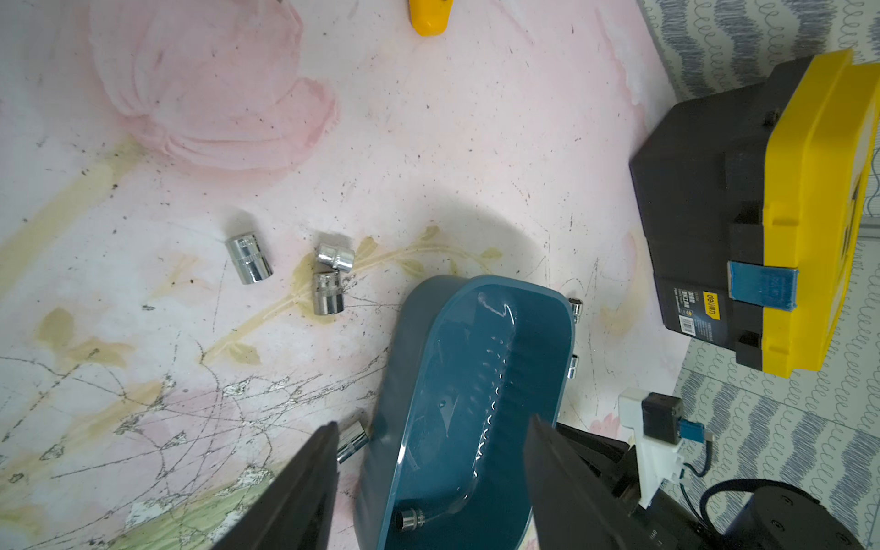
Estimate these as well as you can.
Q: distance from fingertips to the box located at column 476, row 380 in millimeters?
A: 229 millimeters
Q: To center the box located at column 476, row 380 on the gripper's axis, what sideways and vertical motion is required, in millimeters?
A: 43 millimeters right, 148 millimeters down
